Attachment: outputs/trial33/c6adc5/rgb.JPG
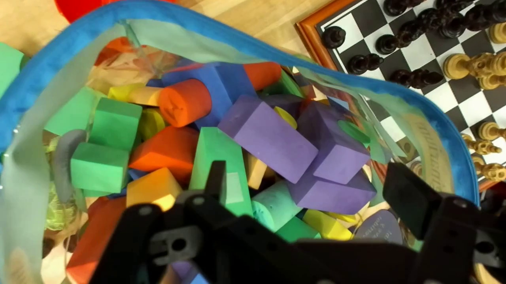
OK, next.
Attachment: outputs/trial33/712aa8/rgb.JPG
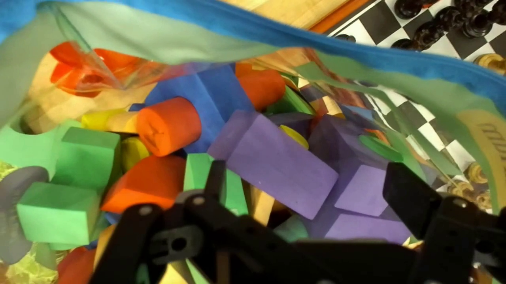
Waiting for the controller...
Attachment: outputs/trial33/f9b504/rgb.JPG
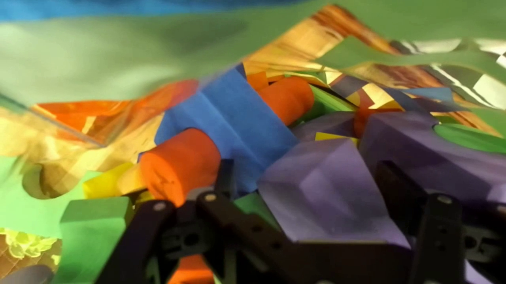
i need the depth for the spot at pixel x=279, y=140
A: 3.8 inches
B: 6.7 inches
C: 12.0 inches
B
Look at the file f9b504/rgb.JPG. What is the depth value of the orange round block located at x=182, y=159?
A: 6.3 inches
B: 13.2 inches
A
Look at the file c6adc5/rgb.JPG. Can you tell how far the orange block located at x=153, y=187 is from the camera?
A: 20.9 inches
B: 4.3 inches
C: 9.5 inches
C
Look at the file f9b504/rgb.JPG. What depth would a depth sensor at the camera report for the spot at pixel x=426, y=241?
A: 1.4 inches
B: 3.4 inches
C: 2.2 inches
B
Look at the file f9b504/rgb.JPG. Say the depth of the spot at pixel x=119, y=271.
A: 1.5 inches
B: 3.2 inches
B
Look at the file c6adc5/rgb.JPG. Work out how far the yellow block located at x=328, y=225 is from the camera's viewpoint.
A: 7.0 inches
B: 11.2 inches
B
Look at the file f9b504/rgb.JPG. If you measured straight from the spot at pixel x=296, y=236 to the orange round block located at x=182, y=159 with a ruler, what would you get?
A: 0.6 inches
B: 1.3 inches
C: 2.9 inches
C
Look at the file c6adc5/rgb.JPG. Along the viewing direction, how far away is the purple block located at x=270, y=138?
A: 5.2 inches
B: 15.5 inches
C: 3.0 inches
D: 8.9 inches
D
